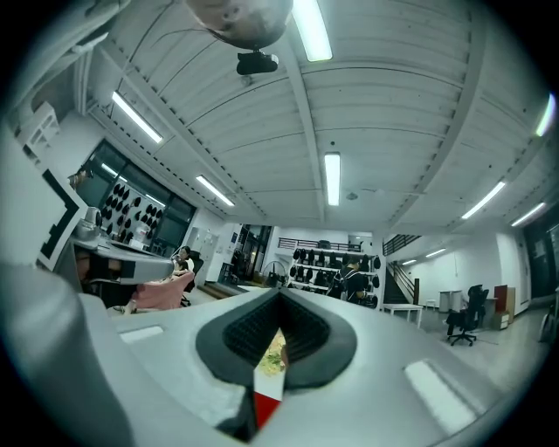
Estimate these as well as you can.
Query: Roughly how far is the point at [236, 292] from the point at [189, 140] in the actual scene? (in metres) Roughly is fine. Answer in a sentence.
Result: The point at [189, 140] lies at a distance from the point at [236, 292] of about 4.2 m.
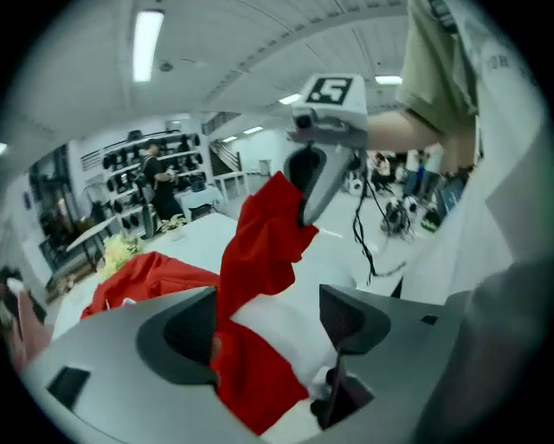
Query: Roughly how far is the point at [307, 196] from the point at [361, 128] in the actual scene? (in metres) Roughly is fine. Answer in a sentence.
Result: The point at [361, 128] lies at a distance from the point at [307, 196] of about 0.1 m.
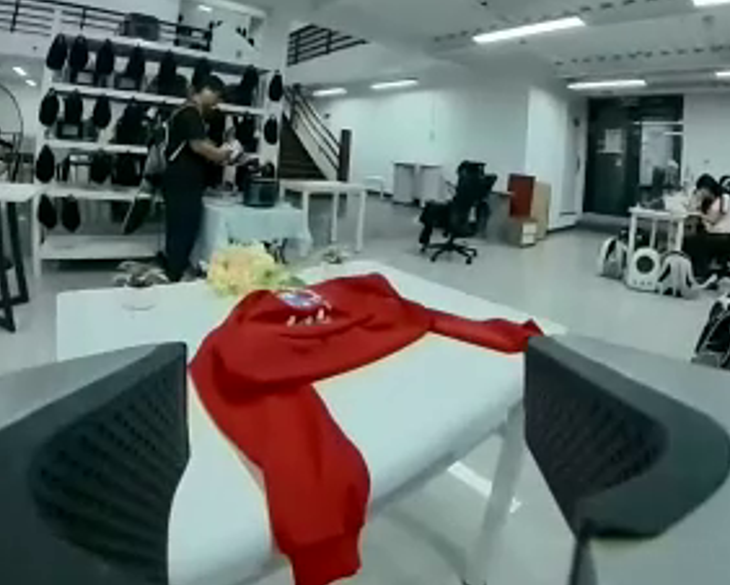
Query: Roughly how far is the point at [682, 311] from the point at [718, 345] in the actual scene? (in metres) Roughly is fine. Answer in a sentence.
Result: The point at [718, 345] lies at a distance from the point at [682, 311] of about 1.4 m.
